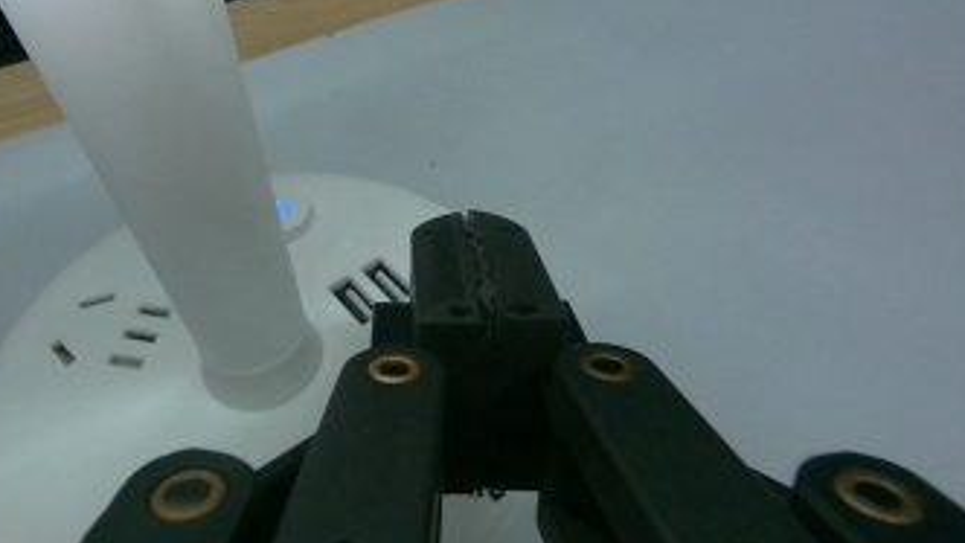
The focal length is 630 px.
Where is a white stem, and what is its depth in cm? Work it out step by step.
Pixel: (149, 117)
Endpoints: (83, 148), (239, 58)
Apparent size = √((239 - 83)² + (148 - 58)²) = 180 px
Actual size ≈ 2.3 cm
Depth = focal length × actual size / apparent size = 630 × 2.3 / 180 = 8.1 cm
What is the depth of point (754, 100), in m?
0.229
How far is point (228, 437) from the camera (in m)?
0.118
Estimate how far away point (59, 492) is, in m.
0.112
